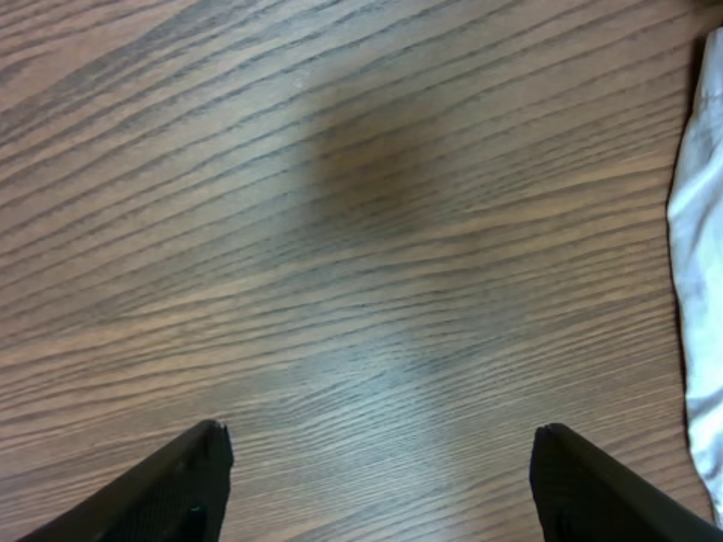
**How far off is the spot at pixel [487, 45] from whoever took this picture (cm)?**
Maybe 20.7 cm.

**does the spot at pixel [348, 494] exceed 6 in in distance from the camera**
yes

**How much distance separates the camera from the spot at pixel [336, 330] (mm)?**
The depth is 255 mm.

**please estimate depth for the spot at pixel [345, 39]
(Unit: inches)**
Estimated at 8.1 in.

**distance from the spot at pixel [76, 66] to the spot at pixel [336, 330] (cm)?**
16.6 cm or so.

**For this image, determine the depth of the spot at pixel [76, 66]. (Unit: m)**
Its depth is about 0.209 m.

